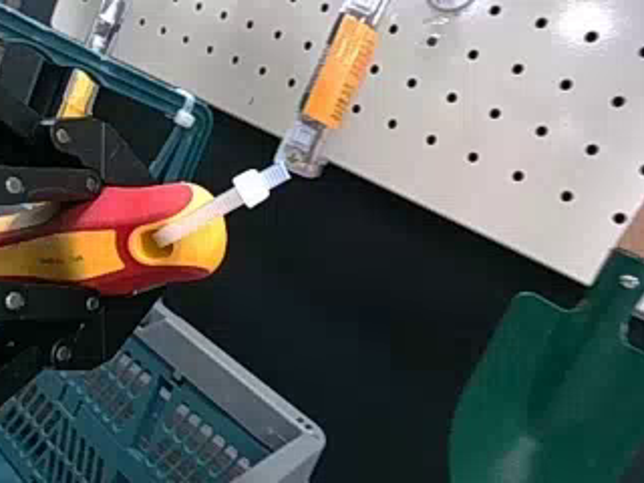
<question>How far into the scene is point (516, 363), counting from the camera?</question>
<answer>around 7.0 inches</answer>
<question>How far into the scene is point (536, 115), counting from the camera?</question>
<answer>around 10.0 inches</answer>
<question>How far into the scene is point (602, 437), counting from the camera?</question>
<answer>around 6.4 inches</answer>
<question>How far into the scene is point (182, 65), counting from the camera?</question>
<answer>around 14.7 inches</answer>
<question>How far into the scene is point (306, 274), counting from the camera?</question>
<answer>around 13.2 inches</answer>
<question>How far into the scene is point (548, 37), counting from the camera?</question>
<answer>around 9.9 inches</answer>
